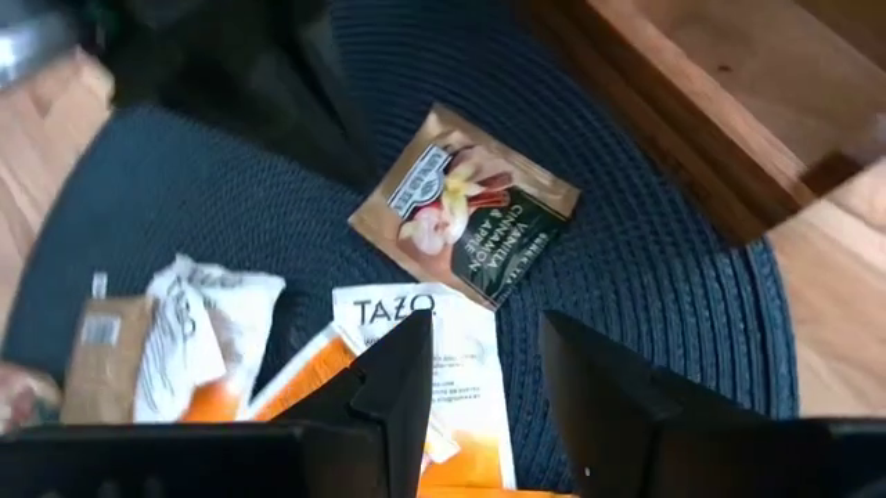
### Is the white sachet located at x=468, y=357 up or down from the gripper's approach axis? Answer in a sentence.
For pointing at the white sachet located at x=468, y=357, the required vertical shift in the gripper frame is down.

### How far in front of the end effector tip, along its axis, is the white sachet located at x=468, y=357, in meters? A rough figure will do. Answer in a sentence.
For the fingertips to be even with the white sachet located at x=468, y=357, the arm must advance 0.05 meters.

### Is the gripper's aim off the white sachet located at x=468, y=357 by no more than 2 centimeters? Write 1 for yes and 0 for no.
0

